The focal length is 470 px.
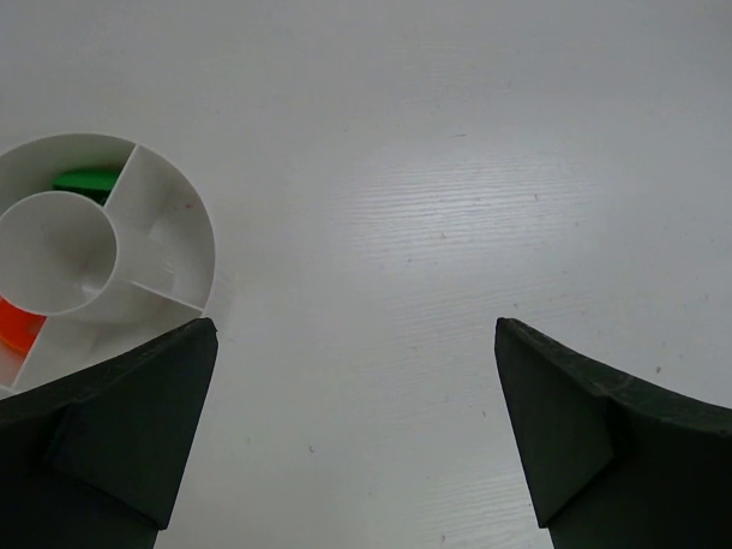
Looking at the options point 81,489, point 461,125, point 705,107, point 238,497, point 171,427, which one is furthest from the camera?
point 705,107

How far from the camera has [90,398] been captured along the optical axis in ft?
0.283

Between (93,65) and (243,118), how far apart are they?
0.123 metres

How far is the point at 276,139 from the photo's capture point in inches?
14.71

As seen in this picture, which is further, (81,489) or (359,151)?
(359,151)

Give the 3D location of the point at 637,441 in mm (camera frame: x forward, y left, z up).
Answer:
(69, -41, -25)

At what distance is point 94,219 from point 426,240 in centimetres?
23.0

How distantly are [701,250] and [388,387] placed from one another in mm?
300

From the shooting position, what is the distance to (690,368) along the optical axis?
0.385 m

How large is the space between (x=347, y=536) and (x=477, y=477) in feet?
0.343

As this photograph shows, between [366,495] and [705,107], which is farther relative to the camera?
[705,107]

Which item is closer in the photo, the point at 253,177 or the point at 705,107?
the point at 253,177

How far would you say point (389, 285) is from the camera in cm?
36.6

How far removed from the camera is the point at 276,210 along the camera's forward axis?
365 millimetres

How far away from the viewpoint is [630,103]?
0.417 metres

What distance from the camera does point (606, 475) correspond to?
3.12 inches

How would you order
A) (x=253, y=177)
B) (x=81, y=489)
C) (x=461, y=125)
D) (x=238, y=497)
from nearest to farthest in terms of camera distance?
(x=81, y=489), (x=238, y=497), (x=253, y=177), (x=461, y=125)

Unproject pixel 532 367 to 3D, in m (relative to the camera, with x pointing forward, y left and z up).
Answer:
(0.116, -0.041, -0.023)

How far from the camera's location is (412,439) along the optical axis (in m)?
0.350

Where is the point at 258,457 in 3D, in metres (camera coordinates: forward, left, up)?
(0.336, 0.077, -0.131)

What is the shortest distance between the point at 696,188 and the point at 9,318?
532 mm

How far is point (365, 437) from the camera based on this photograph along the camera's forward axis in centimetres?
34.6

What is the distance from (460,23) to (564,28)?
0.098 metres
